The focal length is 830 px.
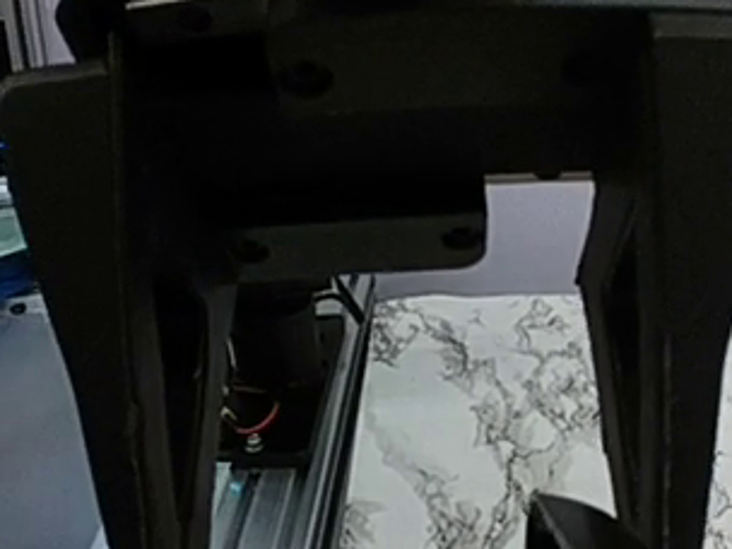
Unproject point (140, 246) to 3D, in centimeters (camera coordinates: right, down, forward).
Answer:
(-3.0, -0.4, 10.8)

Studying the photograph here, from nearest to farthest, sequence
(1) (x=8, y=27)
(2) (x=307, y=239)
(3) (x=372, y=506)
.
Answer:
(2) (x=307, y=239) → (3) (x=372, y=506) → (1) (x=8, y=27)

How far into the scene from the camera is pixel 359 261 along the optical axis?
15.4 cm

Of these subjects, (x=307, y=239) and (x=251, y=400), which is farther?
(x=251, y=400)

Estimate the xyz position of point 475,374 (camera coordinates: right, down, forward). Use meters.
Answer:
(0.077, 0.070, 0.580)

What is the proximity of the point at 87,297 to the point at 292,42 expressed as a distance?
0.139 ft

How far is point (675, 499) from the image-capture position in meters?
0.094

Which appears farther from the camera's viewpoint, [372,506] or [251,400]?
[251,400]

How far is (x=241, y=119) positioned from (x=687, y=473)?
0.295ft

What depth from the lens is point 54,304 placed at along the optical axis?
102mm

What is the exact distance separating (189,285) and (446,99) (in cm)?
5.0

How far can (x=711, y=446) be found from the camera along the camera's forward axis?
0.308ft

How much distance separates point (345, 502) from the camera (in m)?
0.454

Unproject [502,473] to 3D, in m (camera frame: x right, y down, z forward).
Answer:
(0.079, 0.115, 0.468)

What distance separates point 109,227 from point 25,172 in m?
0.015

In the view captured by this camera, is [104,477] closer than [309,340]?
Yes

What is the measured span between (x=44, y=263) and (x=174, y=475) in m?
0.038

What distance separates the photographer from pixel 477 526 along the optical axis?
423 millimetres

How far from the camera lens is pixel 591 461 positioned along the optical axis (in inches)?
18.45

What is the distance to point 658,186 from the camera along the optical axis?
0.096 metres

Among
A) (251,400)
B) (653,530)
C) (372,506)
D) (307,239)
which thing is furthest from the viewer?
(251,400)

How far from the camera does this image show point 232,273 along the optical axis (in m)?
0.157
